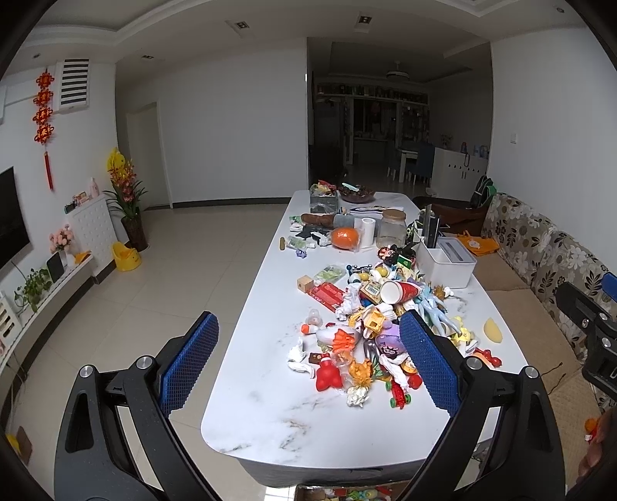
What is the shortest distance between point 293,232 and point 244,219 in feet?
7.295

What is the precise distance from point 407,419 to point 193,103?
13.259 feet

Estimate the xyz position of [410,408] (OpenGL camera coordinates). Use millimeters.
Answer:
(199, -317, -369)

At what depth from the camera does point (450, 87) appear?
12.178ft

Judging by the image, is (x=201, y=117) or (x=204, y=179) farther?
(x=204, y=179)

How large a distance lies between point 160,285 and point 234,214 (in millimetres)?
1666

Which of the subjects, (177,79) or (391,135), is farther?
(391,135)

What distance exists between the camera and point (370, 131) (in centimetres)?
565.3

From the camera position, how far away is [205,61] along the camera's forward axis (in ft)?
7.950

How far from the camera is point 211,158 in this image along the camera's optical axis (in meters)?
3.225

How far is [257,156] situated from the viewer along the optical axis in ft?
10.584

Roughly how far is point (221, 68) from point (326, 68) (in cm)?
286.5

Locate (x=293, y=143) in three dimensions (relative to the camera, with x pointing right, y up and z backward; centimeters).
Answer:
(-25.3, 152.4, -314.3)

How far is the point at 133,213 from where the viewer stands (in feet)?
7.110

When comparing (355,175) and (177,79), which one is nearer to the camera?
(177,79)

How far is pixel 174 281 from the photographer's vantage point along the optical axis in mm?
1877

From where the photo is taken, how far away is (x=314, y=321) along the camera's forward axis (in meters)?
0.597
